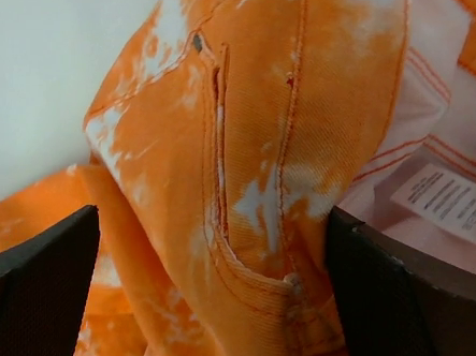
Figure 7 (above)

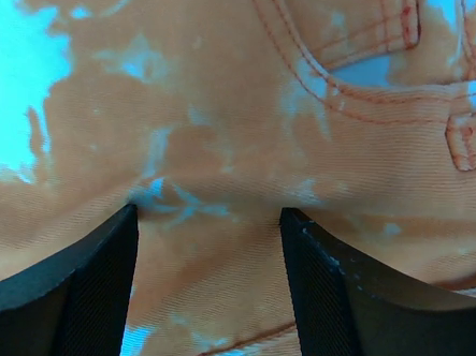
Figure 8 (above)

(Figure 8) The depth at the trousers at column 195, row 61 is 0.133 m.
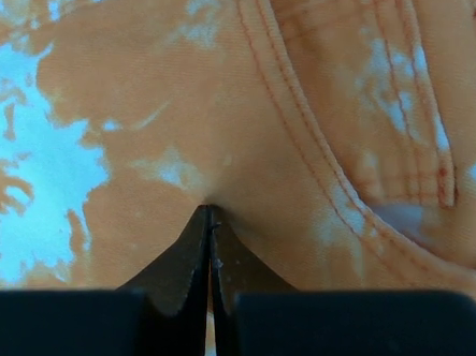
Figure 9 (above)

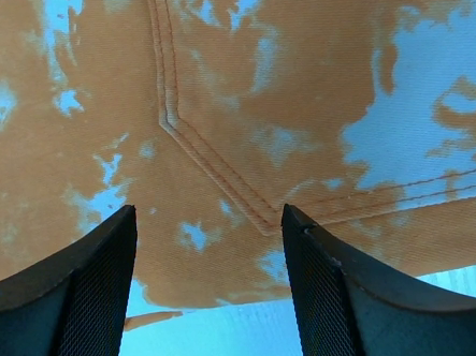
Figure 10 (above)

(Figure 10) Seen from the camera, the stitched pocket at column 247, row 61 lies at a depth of 0.183 m.
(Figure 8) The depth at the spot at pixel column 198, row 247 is 0.156 m.
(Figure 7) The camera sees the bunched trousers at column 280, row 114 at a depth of 0.136 m.
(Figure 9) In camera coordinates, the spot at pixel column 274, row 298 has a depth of 0.035 m.
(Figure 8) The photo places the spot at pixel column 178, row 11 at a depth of 0.130 m.
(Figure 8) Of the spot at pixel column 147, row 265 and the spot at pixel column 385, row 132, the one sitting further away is the spot at pixel column 147, row 265.
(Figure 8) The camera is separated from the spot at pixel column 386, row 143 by 0.131 m.
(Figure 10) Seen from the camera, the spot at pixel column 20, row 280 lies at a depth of 0.084 m.
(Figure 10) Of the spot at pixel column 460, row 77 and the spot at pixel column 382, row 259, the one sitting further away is the spot at pixel column 382, row 259.
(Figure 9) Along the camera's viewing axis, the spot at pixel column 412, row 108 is 0.126 m out.
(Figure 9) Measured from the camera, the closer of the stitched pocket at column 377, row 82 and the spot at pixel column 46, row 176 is the stitched pocket at column 377, row 82.
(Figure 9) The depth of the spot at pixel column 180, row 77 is 0.138 m.
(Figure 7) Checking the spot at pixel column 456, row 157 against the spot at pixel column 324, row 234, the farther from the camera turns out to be the spot at pixel column 456, row 157.
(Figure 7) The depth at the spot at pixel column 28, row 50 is 0.349 m.
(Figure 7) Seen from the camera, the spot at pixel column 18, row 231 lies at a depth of 0.303 m.
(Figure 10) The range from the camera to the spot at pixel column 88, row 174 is 0.222 m.
